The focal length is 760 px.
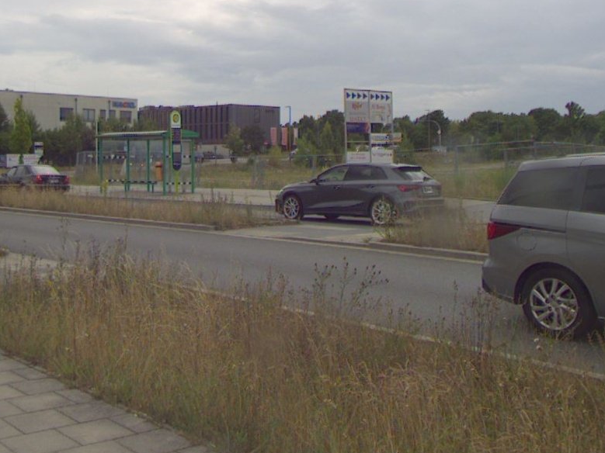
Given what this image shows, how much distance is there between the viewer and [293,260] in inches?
450

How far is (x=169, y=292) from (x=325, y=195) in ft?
35.6

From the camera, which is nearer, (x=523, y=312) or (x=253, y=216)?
(x=523, y=312)

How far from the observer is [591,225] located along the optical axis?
6.94m

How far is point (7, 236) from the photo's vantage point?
46.6 ft

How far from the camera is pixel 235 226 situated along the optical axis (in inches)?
609

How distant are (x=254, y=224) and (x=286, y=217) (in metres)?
1.76

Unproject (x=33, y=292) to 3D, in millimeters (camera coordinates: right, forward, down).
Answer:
(-2741, 7545, 653)

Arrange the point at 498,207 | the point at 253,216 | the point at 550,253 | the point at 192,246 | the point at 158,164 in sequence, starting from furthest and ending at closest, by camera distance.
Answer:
the point at 158,164, the point at 253,216, the point at 192,246, the point at 498,207, the point at 550,253

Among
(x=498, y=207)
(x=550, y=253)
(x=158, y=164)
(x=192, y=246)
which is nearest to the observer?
(x=550, y=253)

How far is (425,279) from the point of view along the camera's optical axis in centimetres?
977

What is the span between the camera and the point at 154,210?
1769cm

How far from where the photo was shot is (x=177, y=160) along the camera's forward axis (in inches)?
1165

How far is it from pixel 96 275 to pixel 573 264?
16.8 ft

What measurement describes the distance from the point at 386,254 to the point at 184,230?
468 centimetres

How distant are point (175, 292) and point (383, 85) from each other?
16883 mm

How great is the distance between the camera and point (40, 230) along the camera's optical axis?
50.6 ft

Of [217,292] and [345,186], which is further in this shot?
[345,186]

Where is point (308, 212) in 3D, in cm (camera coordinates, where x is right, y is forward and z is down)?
(10, 1990, -35)

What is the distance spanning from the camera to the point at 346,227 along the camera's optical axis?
48.4 feet

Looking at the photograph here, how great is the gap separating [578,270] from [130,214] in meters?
12.5

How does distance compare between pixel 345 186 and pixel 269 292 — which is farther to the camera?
pixel 345 186

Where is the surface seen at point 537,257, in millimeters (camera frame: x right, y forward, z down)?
(2058, 7326, 249)
